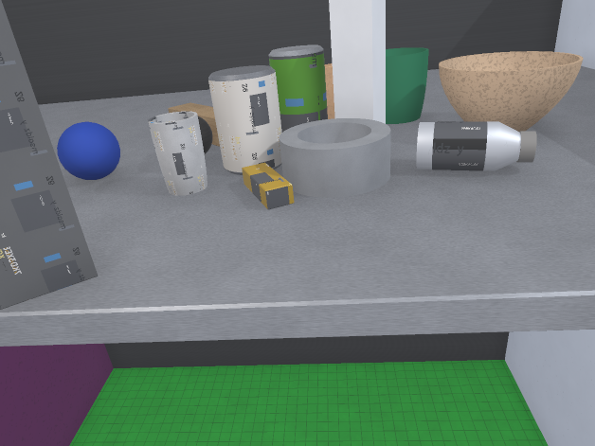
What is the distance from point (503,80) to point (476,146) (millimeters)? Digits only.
109

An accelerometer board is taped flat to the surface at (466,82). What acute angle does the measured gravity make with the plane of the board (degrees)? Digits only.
12

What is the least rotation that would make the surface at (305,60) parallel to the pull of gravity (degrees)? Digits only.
0

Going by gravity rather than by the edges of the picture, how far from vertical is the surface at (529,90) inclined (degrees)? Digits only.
18

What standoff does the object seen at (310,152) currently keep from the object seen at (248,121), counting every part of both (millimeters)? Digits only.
17

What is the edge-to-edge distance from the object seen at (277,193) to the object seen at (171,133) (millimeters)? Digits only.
40

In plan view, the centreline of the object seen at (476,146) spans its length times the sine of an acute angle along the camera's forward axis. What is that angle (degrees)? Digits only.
19

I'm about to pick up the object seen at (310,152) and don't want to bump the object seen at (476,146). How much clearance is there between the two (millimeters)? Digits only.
25

